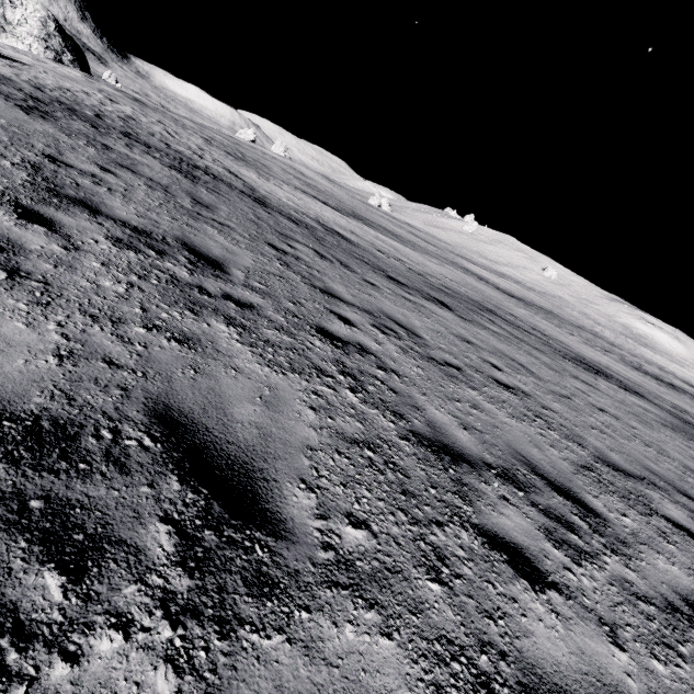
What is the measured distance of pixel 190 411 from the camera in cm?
246

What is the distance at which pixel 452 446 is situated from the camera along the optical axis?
389 cm

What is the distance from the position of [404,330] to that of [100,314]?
5368 mm

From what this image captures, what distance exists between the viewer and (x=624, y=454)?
22.1ft

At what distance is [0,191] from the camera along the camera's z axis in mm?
4014

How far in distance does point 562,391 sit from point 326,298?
265 inches

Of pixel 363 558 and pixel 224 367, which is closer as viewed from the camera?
pixel 363 558

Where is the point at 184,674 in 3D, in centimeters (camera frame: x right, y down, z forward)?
(-60, 121, 130)

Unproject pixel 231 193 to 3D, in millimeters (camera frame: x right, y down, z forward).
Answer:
(-4012, -5365, 12219)

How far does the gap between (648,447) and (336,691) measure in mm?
9570

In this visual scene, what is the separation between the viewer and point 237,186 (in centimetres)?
1433

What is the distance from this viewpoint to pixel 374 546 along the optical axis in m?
2.22

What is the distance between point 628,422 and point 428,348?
264 inches

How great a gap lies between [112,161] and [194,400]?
8.25m

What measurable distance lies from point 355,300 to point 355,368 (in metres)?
3.26

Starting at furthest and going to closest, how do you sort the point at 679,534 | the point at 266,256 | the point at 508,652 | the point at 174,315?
the point at 266,256 > the point at 679,534 > the point at 174,315 > the point at 508,652

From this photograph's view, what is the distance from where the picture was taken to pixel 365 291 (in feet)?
28.7

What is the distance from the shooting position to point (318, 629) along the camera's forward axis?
1653mm

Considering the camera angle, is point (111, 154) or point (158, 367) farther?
point (111, 154)

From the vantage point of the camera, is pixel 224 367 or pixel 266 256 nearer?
pixel 224 367

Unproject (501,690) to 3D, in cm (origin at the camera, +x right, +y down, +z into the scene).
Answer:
(80, 177, 182)

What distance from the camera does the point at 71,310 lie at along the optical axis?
2.79 metres

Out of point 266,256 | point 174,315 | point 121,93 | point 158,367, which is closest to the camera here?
point 158,367
